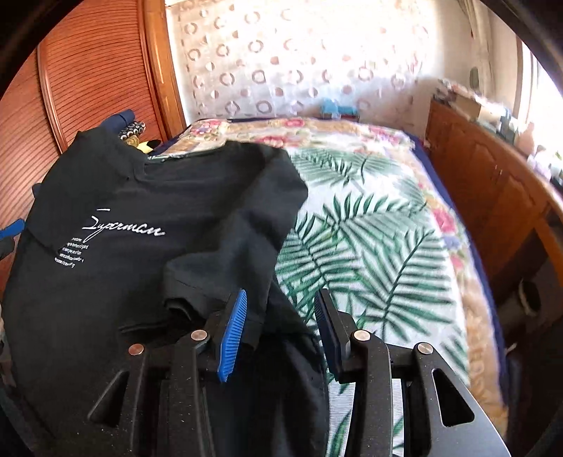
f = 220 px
Is pixel <459, 326> nearer to the camera than the floral bedspread located at <380, 228>, or the other way round?
[A] pixel <459, 326>
[B] the floral bedspread located at <380, 228>
A
Please report the distance between the lens and pixel <285, 201>.
[A] 16.1 inches
[B] 3.6 inches
[C] 1.7 inches
[D] 7.6 inches
D
What's the range from the camera to pixel <197, 88>?
[A] 8.2 inches
[B] 16.3 inches
[C] 32.3 inches
[D] 64.0 inches
D
Tell me whether pixel <282, 362> is closer to the camera than pixel <331, 83>.
[A] No
[B] Yes
B
Tell me how far it is between pixel <297, 104> and the floral bedspread located at <380, 228>.
[A] 73.9 inches
[B] 148.6 inches
A
